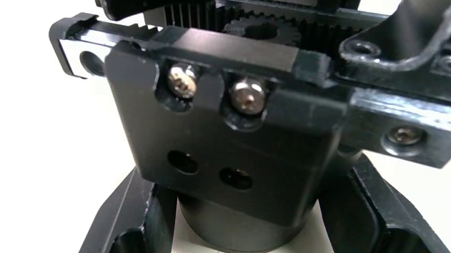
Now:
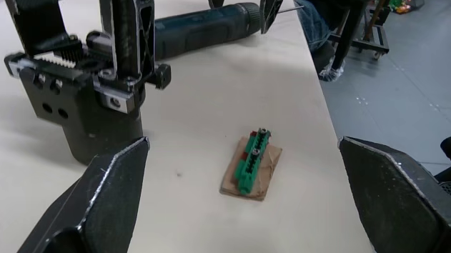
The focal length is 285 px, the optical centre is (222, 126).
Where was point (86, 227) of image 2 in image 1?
on the gripper
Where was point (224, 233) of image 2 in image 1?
out of view
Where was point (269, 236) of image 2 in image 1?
out of view
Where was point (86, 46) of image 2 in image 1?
out of view
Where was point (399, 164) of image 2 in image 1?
on the gripper
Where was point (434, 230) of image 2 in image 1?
on the gripper
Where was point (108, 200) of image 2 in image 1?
on the gripper
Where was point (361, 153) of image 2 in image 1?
on the gripper
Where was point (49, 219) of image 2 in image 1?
on the gripper
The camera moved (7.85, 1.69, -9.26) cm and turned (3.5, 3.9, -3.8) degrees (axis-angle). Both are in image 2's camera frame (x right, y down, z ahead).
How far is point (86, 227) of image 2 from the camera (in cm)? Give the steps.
In image 1: it moves with the camera, so can't triangulate
Depth by eye ≈ 5.8 cm
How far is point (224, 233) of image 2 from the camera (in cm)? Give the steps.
In image 1: out of view, so can't triangulate
Depth by eye ≈ 15.6 cm
